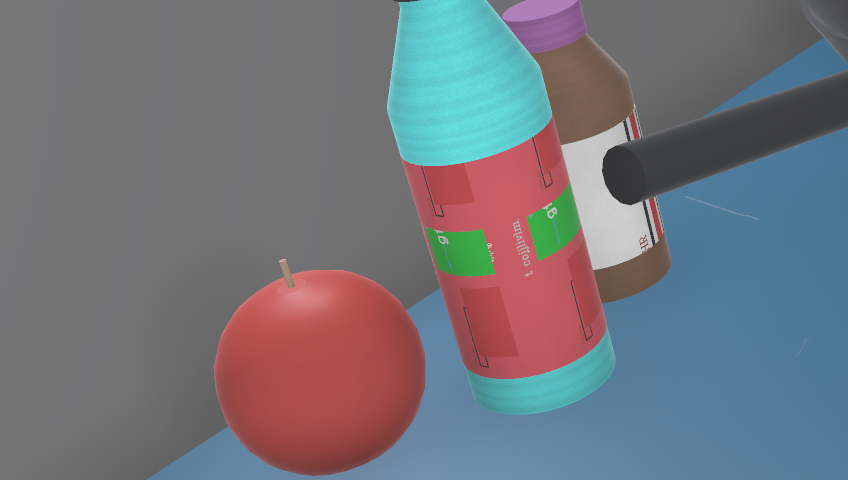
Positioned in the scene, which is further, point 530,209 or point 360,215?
point 360,215

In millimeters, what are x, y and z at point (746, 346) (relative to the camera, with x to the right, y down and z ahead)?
(114, 38, 562)

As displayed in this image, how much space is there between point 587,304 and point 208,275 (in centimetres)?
14.6

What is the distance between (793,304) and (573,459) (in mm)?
112

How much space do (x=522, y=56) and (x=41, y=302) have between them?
0.19 metres

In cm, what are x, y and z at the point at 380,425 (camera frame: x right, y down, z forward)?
(-1.5, 6.2, 53.3)

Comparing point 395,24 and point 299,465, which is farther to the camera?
point 395,24

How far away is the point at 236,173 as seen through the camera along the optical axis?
23.72 inches

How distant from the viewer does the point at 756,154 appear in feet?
1.94

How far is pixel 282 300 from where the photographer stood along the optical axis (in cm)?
53.8

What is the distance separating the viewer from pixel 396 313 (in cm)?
54.5

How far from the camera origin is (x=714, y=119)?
1.910 ft

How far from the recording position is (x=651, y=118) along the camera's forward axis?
2.458 feet

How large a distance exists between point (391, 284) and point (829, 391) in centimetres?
20.4

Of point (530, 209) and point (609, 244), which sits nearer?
point (530, 209)

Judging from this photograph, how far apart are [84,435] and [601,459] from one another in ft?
0.62

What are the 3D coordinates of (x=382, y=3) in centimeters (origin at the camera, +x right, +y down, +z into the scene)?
(-1.7, -9.5, 63.7)

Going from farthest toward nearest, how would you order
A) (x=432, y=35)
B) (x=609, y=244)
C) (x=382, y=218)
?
(x=382, y=218), (x=609, y=244), (x=432, y=35)

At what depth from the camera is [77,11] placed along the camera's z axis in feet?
1.81

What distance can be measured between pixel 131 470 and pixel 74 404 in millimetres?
37

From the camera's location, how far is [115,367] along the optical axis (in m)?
0.58

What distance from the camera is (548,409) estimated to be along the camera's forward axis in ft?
1.83

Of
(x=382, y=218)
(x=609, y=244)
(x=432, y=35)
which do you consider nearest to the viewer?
(x=432, y=35)
